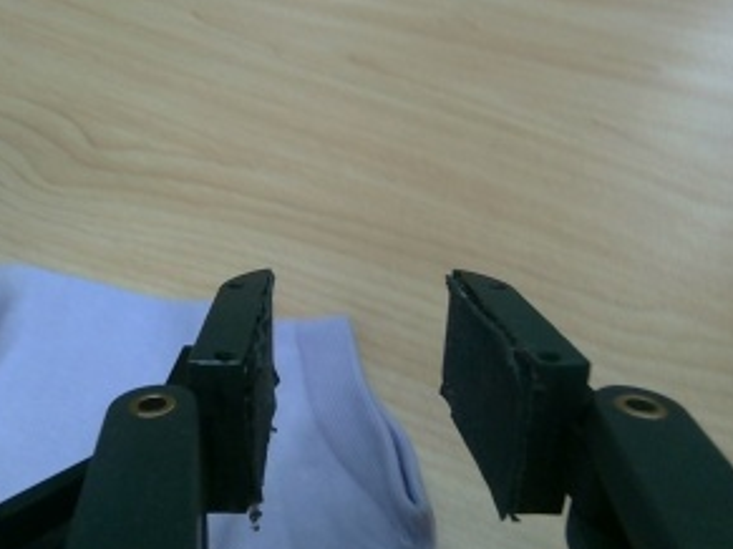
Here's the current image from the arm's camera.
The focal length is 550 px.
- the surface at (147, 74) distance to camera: 24.9 cm
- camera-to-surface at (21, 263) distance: 17.8 cm
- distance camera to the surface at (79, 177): 20.5 cm
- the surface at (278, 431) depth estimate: 14.9 cm
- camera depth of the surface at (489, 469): 8.6 cm
